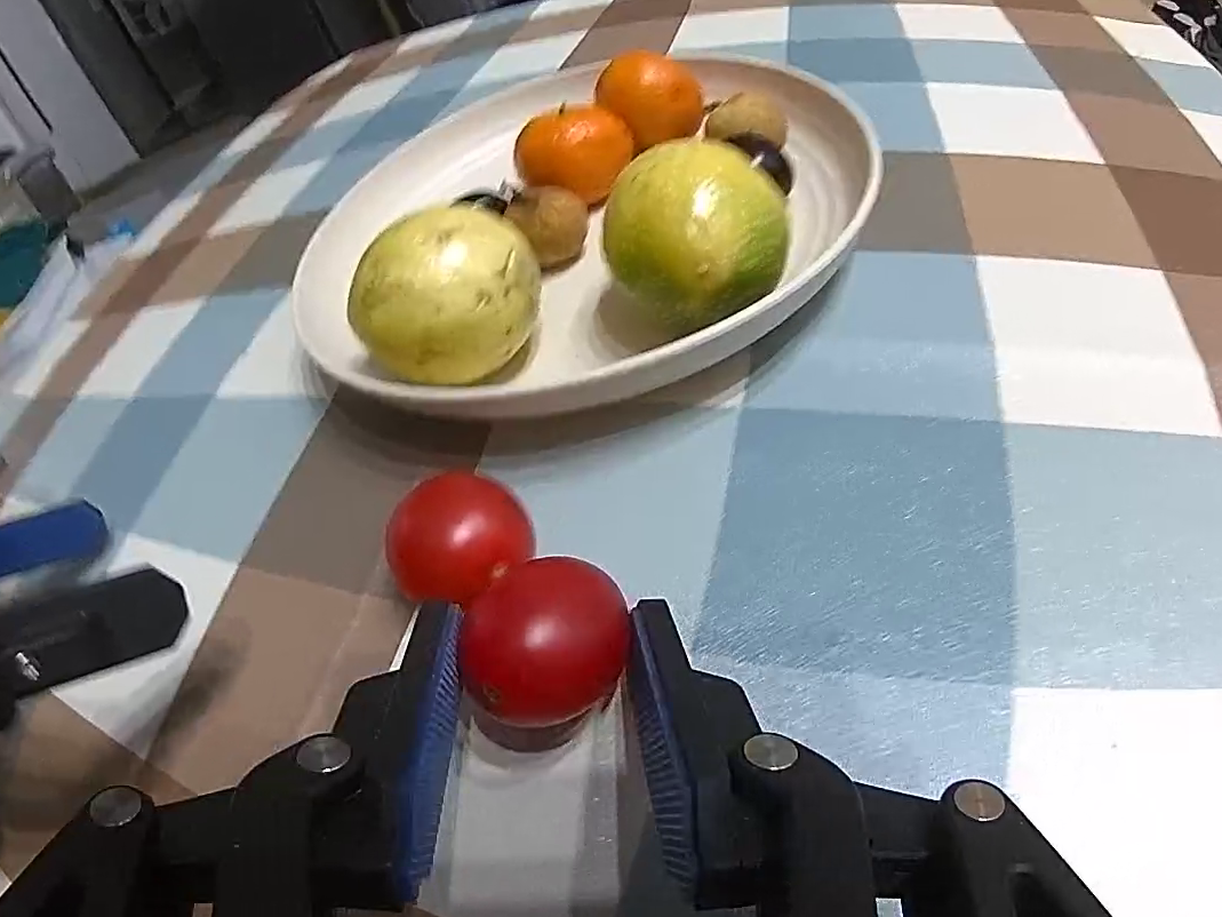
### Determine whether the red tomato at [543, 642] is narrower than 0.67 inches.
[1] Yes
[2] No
2

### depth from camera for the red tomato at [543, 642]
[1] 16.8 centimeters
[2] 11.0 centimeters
2

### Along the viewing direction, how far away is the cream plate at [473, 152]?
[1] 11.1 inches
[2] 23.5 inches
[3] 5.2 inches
1

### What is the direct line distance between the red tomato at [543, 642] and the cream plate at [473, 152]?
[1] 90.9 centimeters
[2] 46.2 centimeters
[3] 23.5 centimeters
3

